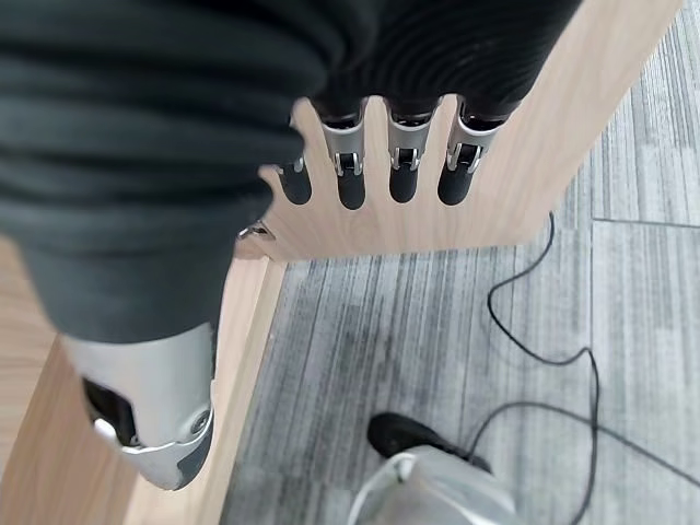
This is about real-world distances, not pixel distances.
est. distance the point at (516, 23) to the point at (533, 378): 55 cm.
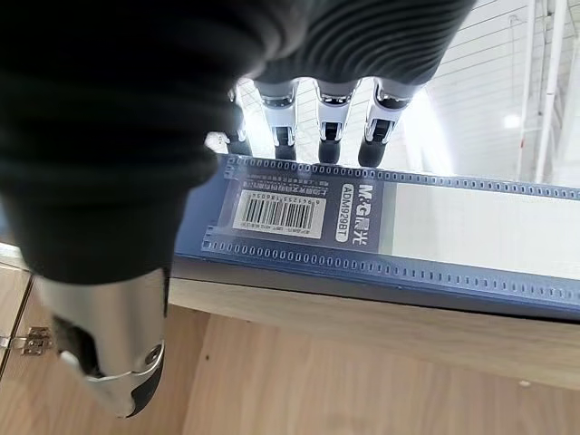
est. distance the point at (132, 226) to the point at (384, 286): 9 cm.
